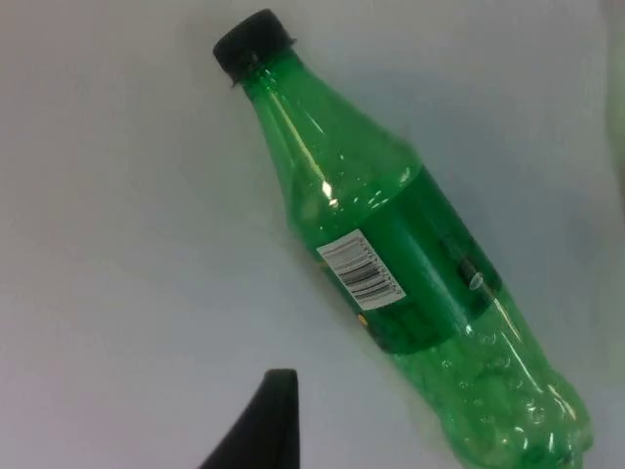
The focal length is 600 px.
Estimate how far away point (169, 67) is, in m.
0.258
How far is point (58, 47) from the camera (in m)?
0.244
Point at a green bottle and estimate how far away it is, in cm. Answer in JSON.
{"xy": [369, 212], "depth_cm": 23.1}
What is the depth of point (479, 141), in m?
0.311
